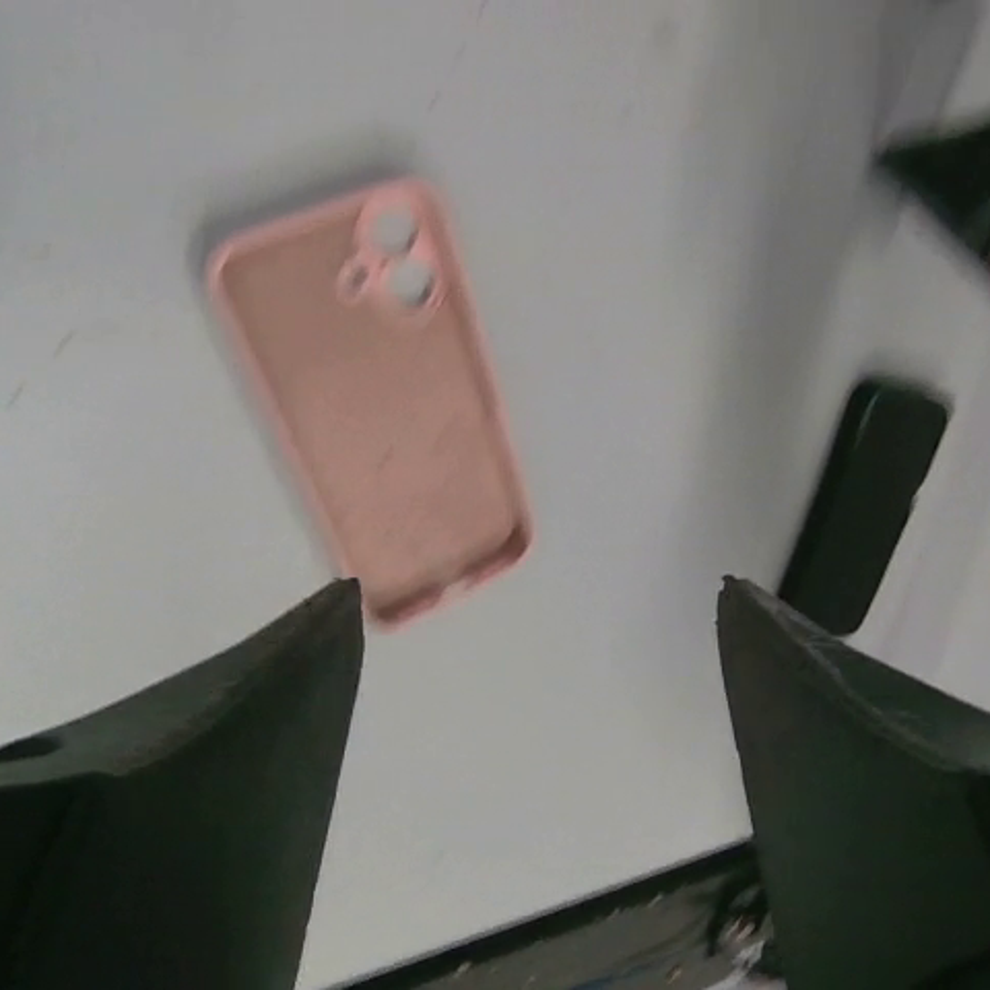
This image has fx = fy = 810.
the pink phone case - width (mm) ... 75
